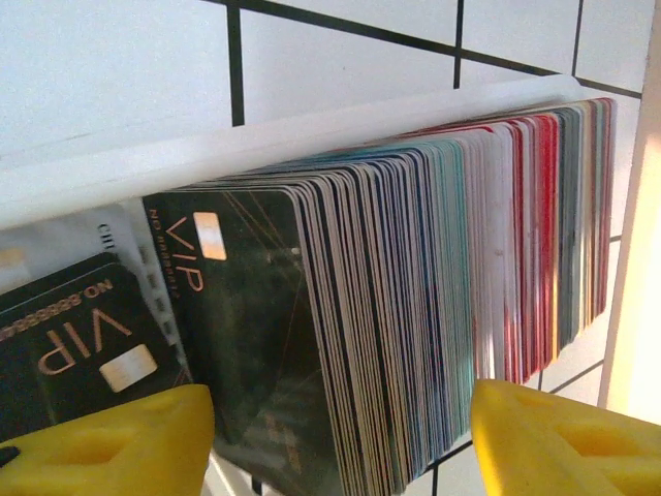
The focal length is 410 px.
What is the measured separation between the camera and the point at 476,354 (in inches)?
4.49

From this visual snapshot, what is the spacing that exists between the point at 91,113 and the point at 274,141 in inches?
1.98

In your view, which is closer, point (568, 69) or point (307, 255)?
point (307, 255)

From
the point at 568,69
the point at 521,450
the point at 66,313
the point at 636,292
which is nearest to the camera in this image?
the point at 521,450

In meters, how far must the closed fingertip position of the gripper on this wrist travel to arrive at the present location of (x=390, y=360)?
0.015

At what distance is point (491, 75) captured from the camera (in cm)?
18.6

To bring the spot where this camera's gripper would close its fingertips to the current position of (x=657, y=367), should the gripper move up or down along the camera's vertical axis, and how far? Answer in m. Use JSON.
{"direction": "down", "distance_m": 0.058}

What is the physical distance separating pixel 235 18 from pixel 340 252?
3.22 inches

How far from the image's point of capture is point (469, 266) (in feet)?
0.347

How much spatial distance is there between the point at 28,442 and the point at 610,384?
0.408m

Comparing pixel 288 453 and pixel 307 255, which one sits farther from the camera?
pixel 288 453

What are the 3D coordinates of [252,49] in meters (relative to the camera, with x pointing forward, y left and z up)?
(0.121, 0.023, 0.060)

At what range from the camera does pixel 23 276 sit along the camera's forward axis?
9.1 cm

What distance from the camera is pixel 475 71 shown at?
17.9 cm

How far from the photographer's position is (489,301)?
0.113m

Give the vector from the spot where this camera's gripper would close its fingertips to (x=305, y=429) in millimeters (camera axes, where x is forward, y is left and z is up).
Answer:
(0, 8, -6)

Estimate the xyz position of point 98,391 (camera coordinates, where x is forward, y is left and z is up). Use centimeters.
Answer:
(9.9, 5.7, -3.4)

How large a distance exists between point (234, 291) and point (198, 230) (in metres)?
0.016

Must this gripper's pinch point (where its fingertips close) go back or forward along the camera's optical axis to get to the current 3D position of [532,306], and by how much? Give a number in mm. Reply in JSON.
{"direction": "forward", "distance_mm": 34}

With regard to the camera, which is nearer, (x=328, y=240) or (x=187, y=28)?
(x=328, y=240)

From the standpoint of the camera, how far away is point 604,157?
143 mm

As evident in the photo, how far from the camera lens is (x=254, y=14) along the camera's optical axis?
11.9 cm

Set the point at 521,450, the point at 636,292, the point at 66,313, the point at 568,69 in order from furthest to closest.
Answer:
the point at 636,292 > the point at 568,69 > the point at 66,313 > the point at 521,450

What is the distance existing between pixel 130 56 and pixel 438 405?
4.75 inches

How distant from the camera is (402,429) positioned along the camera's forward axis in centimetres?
10.1

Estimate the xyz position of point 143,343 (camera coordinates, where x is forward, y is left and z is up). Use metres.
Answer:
(0.103, 0.048, -0.023)

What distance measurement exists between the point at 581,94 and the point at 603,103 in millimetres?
118
